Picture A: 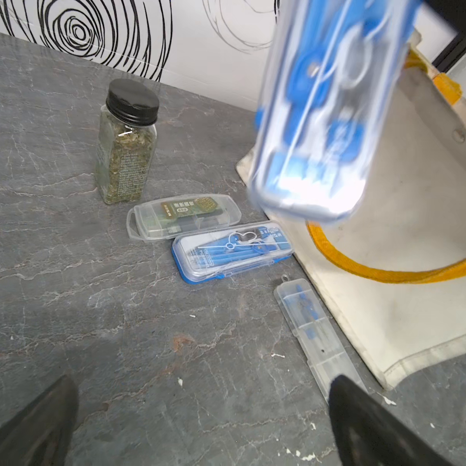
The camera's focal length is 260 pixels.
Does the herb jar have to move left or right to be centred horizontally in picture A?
right
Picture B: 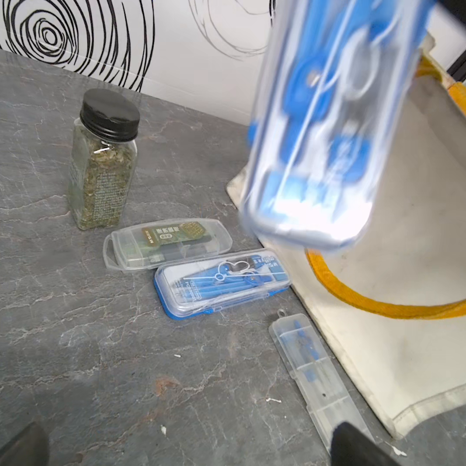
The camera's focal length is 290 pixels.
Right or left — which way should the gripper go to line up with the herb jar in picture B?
left
